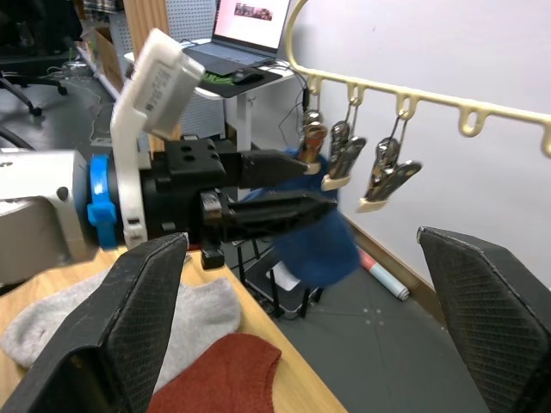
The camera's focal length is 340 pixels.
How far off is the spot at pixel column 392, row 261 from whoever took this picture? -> 1185 mm
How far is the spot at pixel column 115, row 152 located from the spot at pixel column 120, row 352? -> 120 mm
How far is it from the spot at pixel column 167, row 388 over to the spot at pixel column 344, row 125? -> 274 mm
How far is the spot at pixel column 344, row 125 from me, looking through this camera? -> 215 mm
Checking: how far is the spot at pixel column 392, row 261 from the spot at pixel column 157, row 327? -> 1203 mm
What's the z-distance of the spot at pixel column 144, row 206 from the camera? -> 171 mm
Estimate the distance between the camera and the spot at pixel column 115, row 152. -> 160 mm
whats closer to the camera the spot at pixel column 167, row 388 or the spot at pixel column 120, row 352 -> The spot at pixel column 120, row 352
